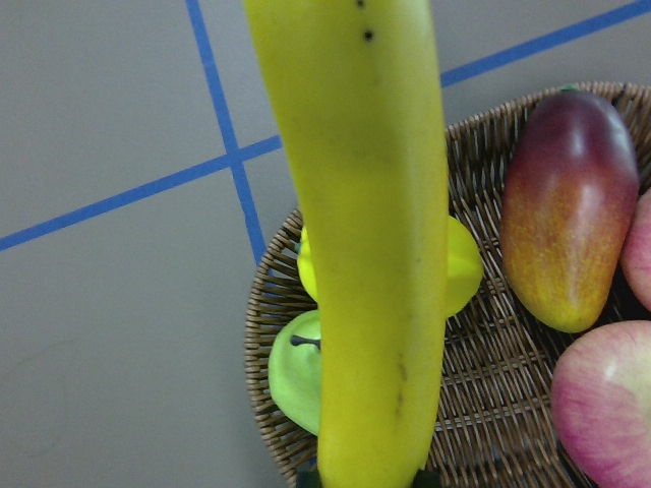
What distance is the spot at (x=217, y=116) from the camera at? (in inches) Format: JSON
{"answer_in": 13.8}
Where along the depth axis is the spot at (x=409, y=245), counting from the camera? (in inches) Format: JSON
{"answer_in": 4.2}
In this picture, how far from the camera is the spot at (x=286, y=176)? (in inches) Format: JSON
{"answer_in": 13.1}
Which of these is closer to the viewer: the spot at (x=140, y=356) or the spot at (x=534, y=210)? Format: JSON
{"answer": "spot at (x=534, y=210)"}
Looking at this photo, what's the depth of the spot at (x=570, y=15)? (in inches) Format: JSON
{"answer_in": 12.3}
